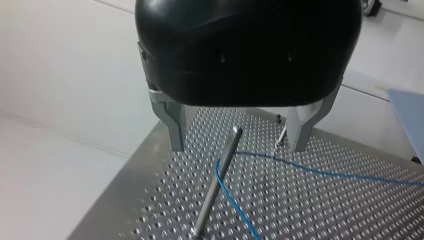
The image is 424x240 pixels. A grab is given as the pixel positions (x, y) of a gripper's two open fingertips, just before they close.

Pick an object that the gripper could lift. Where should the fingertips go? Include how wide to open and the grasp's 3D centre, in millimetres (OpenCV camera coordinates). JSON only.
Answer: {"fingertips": [[214, 150], [244, 158]], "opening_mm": 33, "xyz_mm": [14, 26, 320]}

